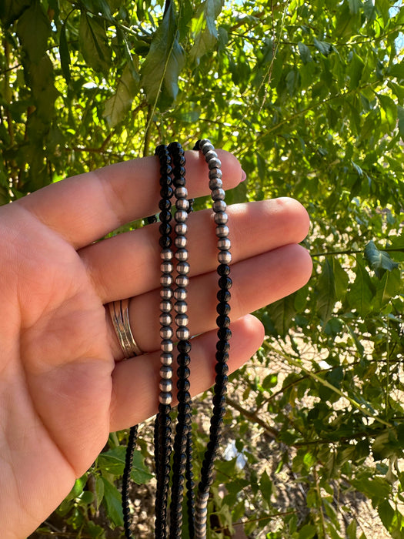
**How far does the silver ring @ (124, 327) lie from the point of view of this shot in mm? Return JSON.**
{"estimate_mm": 264}

**Tell me the distance from the camera to the surface at (146, 256). Use mm. Return JSON.**
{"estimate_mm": 261}

**For this image, determine the depth of the surface at (327, 65). Use mm. Return JSON.**
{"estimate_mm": 296}

**What is the depth value of the surface at (174, 226) in mm? Return JSON.**
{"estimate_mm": 258}

**How far into the scene is the surface at (38, 424), counting from the camera in mm? Return JSON.**
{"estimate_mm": 249}

**For the log: distance between the silver ring @ (124, 327) and the surface at (38, 424) in mm? Return JSON.**
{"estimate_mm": 41}

**How far would I have to move to get from the surface at (146, 256) to the surface at (174, 226) in a straight line in mm? Return JSON.**
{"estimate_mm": 13}

